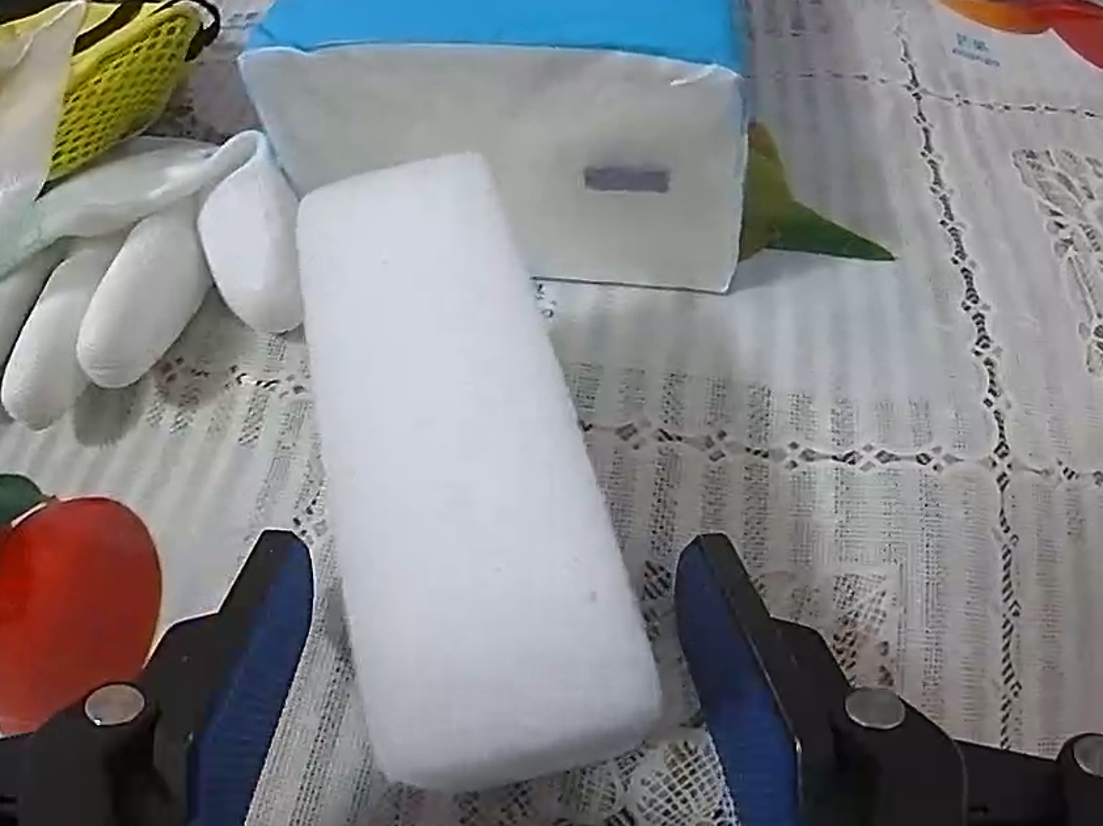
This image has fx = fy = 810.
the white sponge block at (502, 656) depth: 8.8 centimetres
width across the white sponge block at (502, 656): 3.4 centimetres
